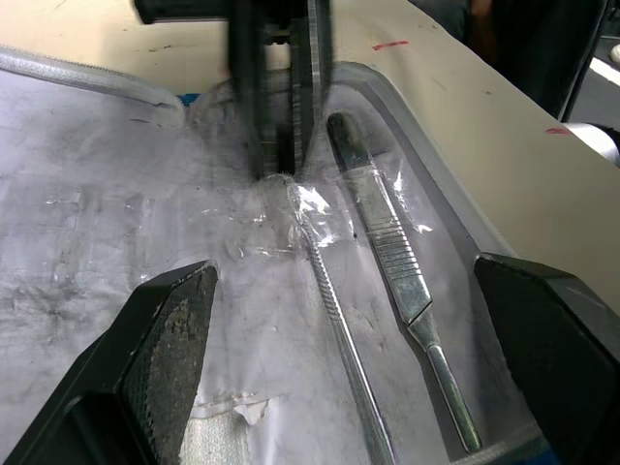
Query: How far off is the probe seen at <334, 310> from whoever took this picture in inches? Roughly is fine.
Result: 4in
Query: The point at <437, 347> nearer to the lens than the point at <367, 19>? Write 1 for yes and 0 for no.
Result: 1
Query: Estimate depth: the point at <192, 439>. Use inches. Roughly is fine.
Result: 3in
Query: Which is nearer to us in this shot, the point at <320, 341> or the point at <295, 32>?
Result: the point at <320, 341>
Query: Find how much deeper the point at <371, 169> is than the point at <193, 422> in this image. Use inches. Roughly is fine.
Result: 2in
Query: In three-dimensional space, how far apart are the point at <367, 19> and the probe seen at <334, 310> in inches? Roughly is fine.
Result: 8in
